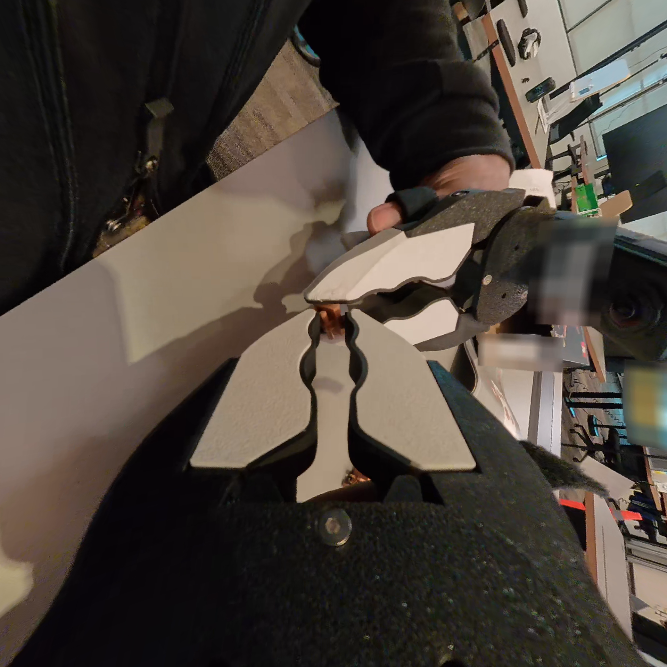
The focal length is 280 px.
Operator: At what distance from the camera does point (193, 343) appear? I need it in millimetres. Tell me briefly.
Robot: Measured from the camera, point (193, 343) is 160 mm away.
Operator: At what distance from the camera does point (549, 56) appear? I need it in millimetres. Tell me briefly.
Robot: Measured from the camera, point (549, 56) is 4650 mm away.
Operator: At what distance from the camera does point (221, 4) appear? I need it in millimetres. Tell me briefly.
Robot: Measured from the camera, point (221, 4) is 104 mm away.
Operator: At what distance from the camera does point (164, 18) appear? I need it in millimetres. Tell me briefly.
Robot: Measured from the camera, point (164, 18) is 89 mm away.
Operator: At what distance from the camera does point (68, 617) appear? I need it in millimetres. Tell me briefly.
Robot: Measured from the camera, point (68, 617) is 42 mm away.
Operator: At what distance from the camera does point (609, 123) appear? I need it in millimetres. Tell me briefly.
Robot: Measured from the camera, point (609, 123) is 4257 mm away.
